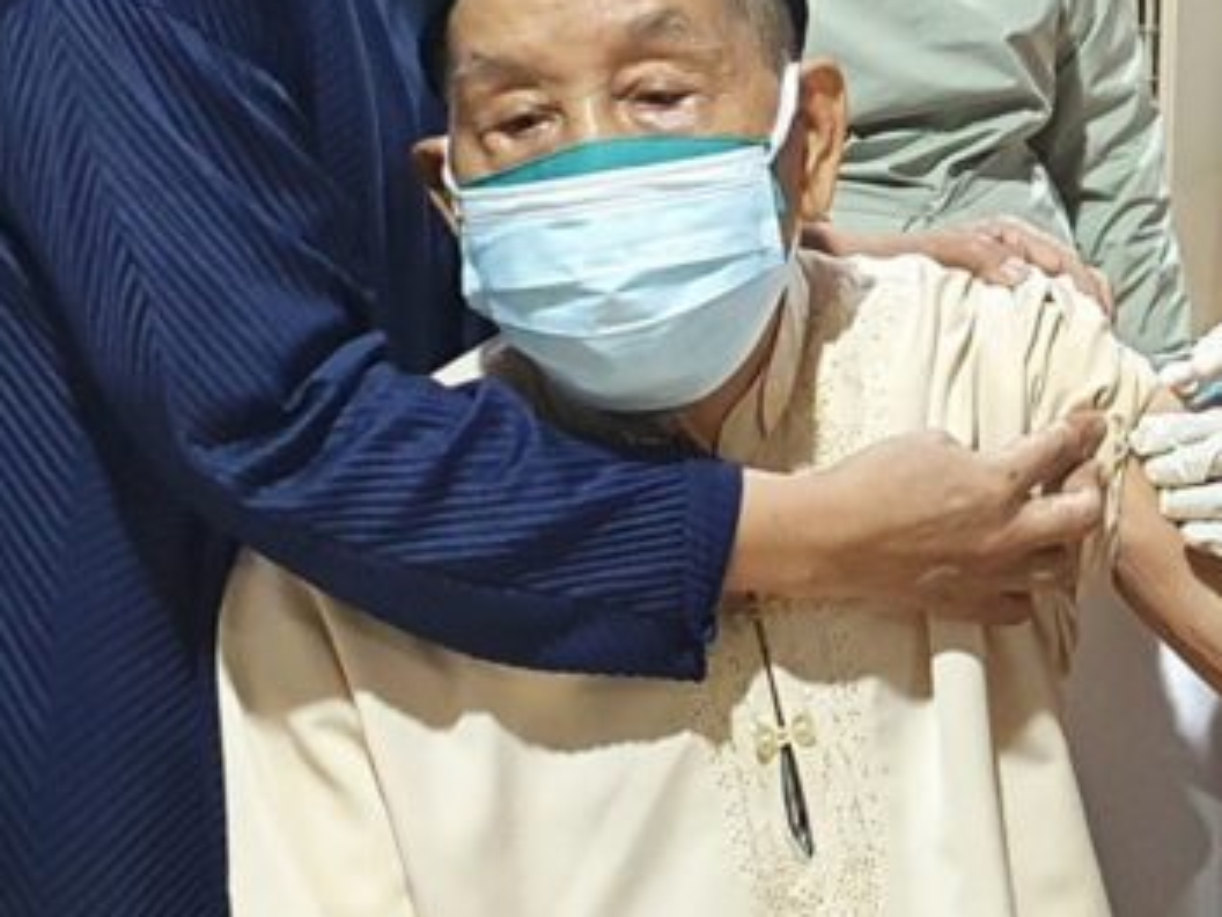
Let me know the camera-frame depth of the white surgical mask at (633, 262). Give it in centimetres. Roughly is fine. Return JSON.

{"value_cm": 185}

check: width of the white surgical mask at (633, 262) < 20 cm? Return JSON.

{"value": true}

